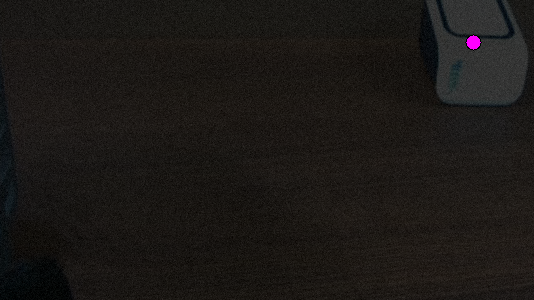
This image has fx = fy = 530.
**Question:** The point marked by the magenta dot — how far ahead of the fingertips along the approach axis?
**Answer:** 0.401 m ahead.

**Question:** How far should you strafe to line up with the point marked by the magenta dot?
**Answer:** For the point marked by the magenta dot: 0.121 m right.

